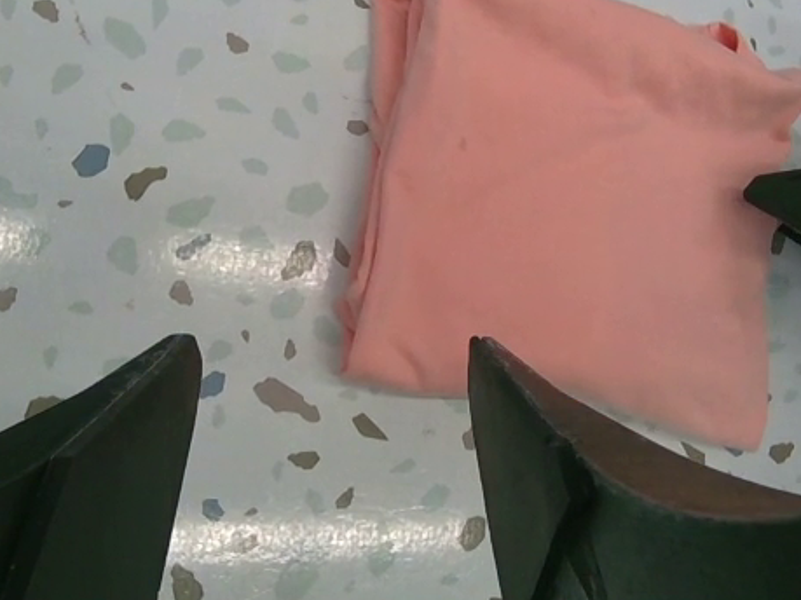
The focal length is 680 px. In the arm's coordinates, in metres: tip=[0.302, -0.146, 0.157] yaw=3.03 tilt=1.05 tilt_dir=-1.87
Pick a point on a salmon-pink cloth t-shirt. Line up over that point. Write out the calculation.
Salmon-pink cloth t-shirt: pixel (573, 140)
Going straight down, the gripper lands at: (236, 353)
Error right in the picture ≈ 0.146 m
Error up in the picture ≈ 0.098 m
Picture right, in the arm's axes = (cos(yaw), sin(yaw)) = (cos(3.03), sin(3.03)) = (-0.994, 0.111)
Picture up, in the arm's axes = (-sin(yaw), cos(yaw)) = (-0.111, -0.994)
Move = error right * picture right + error up * picture up = 0.146 * (-0.994, 0.111) + 0.098 * (-0.111, -0.994) = (-0.156, -0.081) m
Goal = tip + move = (0.302, -0.146) + (-0.156, -0.081) = (0.146, -0.227) m
Distance to move = sqrt((-0.156)^2 + (-0.081)^2) = 0.176 m
Lined up to begin with (within 0.02 m)? 0.176 >= 0.02, so no
